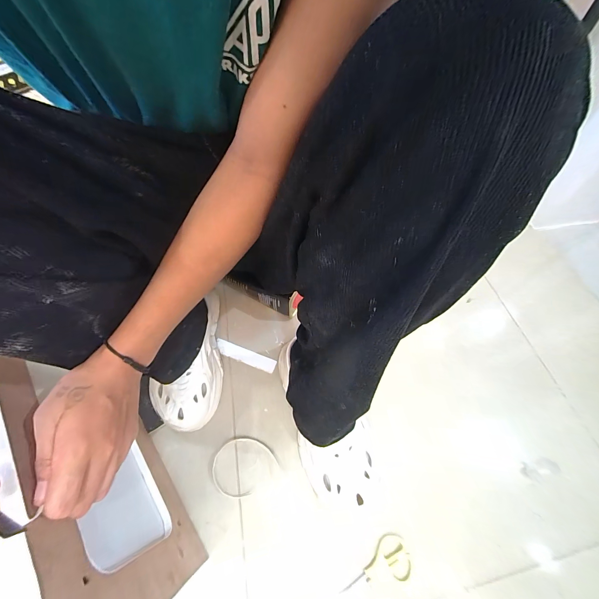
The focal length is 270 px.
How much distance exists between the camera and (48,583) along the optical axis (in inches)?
7.12

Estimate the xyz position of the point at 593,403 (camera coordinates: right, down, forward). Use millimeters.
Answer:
(502, 177, 468)

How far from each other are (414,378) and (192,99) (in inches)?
21.88

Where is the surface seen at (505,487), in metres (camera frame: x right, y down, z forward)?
(0.329, 0.300, 0.438)

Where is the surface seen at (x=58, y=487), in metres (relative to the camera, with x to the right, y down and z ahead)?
(-0.179, 0.139, 0.203)

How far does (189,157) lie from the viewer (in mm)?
252

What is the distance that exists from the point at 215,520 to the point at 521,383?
0.569 metres

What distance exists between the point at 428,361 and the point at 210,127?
1.742 feet

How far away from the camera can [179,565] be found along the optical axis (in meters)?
0.305

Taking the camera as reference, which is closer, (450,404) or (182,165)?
(182,165)

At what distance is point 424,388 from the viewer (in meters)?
0.536

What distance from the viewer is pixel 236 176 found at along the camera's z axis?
22.9 cm

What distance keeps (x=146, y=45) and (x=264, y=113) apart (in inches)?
3.01

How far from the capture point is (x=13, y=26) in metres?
0.169

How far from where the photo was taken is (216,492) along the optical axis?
40.4 cm

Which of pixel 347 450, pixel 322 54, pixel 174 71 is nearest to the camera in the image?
pixel 322 54

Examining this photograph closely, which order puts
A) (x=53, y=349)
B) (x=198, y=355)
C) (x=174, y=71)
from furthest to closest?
(x=198, y=355)
(x=53, y=349)
(x=174, y=71)

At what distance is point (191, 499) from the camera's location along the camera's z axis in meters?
0.397

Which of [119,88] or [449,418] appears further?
[449,418]

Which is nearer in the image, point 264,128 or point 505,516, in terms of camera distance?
point 264,128

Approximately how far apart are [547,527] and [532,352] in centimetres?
27.6

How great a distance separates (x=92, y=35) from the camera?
0.536ft

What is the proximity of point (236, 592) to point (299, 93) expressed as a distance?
0.536 m
